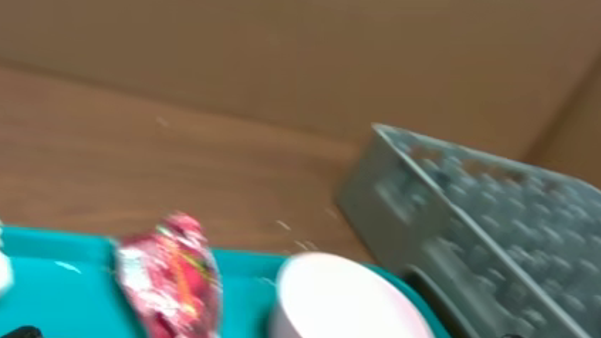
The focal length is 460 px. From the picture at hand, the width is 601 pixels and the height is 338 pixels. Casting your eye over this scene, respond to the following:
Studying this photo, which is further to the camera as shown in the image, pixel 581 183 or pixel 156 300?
pixel 581 183

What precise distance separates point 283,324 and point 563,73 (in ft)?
2.85

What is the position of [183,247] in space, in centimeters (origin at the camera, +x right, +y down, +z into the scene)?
(-8.5, 5.8, 33.1)

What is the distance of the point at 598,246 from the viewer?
765mm

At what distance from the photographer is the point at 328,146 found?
738 mm

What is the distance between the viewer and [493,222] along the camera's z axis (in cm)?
73.9

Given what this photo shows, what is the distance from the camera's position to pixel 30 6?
1.636 ft

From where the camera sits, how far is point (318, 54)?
2.243 ft

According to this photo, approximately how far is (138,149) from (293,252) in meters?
0.20

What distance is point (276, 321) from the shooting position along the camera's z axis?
0.31m

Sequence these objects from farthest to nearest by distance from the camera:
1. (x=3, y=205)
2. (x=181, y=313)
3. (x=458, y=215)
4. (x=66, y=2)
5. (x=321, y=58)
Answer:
(x=321, y=58) → (x=66, y=2) → (x=458, y=215) → (x=3, y=205) → (x=181, y=313)

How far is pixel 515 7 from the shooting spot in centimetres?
78.8

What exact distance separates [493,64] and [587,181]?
331 mm

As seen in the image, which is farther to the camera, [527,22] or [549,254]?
[527,22]

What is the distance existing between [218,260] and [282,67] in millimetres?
377

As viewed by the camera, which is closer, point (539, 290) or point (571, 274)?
point (539, 290)

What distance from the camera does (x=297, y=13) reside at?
0.63m

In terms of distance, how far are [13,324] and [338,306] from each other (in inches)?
9.37

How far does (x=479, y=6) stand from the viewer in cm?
75.5

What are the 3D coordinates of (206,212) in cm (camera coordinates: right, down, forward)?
(-9.1, 4.2, 44.1)

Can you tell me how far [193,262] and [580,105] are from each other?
0.94 metres

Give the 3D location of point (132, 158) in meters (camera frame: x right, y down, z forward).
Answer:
(-0.173, -0.011, 0.465)

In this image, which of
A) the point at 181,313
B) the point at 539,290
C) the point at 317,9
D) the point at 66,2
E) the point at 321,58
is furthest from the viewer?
the point at 321,58
